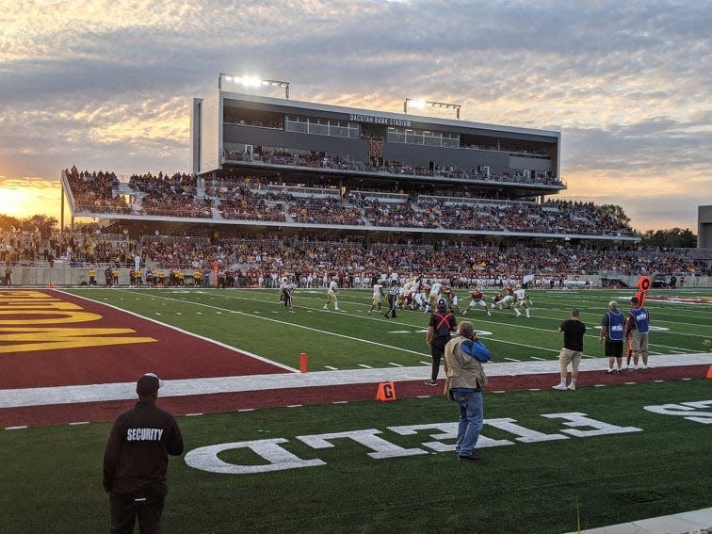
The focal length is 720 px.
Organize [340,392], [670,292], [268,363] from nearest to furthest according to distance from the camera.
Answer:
[340,392], [268,363], [670,292]

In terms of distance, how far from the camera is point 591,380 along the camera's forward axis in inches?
541

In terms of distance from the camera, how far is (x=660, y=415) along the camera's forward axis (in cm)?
1055

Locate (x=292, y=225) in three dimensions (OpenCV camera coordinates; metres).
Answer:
(-5.17, -3.37, 58.22)

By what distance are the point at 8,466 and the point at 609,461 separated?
6533mm

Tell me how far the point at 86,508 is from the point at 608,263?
67.0m

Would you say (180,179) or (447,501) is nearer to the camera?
(447,501)

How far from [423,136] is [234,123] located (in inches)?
802

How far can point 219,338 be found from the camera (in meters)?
18.9

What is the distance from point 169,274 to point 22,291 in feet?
36.4

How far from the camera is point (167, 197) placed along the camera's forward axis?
55938mm

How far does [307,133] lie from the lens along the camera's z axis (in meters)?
67.8

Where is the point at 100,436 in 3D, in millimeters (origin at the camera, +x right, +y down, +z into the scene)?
(-3182, 2110, 8906)

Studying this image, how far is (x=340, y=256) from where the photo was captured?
5738 centimetres

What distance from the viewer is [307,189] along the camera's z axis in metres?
65.1

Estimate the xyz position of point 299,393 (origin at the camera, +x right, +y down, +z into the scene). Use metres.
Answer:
(-0.94, 2.08, 11.79)

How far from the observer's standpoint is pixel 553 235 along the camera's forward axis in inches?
2763

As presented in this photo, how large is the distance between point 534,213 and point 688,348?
185ft

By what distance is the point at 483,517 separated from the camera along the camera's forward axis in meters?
6.28

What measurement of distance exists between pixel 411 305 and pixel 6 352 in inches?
670

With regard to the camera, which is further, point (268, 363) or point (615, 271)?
point (615, 271)

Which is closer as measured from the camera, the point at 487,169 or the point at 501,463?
the point at 501,463

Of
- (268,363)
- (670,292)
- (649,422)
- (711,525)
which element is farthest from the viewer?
(670,292)
